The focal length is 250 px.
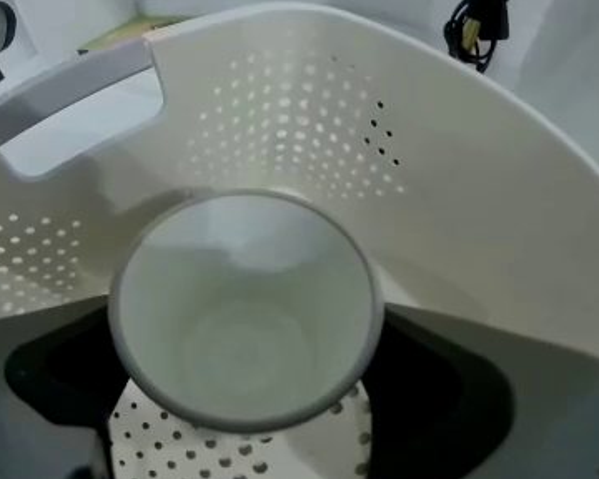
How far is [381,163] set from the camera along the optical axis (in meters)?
0.134

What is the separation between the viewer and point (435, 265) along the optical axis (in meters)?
0.150

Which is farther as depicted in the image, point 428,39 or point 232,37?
point 428,39

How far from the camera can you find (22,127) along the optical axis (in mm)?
49

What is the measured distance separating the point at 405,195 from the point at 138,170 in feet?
0.458

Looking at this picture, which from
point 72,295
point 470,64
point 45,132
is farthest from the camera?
point 45,132

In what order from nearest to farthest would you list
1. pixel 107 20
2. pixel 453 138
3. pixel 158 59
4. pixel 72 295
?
pixel 158 59, pixel 453 138, pixel 72 295, pixel 107 20

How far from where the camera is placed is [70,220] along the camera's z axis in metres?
0.088

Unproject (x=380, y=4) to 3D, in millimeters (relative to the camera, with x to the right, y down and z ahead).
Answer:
(136, -325, 263)

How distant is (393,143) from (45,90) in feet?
0.505

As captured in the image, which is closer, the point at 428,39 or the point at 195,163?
the point at 195,163

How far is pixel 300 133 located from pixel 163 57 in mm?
101

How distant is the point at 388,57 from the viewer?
3.63 inches

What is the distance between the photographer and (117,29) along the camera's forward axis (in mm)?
273

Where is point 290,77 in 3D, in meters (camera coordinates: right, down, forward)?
(-0.002, -0.089, 0.121)

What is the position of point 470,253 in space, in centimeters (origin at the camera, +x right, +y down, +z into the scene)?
(8.9, 1.1, 12.6)

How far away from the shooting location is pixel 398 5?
10.22 inches

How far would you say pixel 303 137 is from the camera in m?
0.158

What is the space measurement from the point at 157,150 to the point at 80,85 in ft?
0.152

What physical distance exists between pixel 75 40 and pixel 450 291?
572mm

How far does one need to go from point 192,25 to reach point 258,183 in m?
0.122

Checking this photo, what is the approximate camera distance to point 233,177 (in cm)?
15.8

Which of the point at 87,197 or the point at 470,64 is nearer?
the point at 87,197
